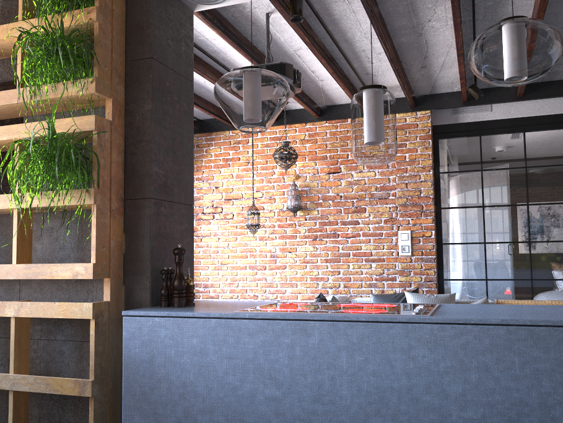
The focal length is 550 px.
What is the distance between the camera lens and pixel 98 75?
8.15ft

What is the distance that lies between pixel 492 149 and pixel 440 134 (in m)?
0.55

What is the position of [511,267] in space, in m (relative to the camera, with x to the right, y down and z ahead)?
(2.32, 0.56, 5.51)

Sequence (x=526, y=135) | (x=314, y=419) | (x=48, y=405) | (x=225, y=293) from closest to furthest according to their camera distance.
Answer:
(x=314, y=419) < (x=48, y=405) < (x=526, y=135) < (x=225, y=293)

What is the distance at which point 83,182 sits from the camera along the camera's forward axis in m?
2.52

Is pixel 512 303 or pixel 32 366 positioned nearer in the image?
pixel 32 366

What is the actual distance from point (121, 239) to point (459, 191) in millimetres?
4122

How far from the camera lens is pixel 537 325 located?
1.79 metres

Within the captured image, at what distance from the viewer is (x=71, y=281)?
2680 millimetres

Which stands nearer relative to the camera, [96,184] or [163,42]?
[96,184]

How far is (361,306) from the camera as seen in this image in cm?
233

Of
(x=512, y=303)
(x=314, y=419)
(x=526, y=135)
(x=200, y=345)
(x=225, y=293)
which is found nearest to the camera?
(x=314, y=419)

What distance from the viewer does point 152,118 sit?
2.60 m

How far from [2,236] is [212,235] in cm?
366

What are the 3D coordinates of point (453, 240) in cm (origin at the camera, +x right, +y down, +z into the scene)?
(180, 31, 572)

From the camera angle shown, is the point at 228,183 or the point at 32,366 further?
the point at 228,183

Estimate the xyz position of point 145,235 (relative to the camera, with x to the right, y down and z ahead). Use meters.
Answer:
(-0.63, 0.11, 2.56)

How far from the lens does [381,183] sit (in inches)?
230

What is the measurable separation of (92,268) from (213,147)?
428cm

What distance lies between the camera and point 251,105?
8.23 feet

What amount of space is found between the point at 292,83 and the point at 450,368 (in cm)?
229

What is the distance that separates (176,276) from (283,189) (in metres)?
3.80

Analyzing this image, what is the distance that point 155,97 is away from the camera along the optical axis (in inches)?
104
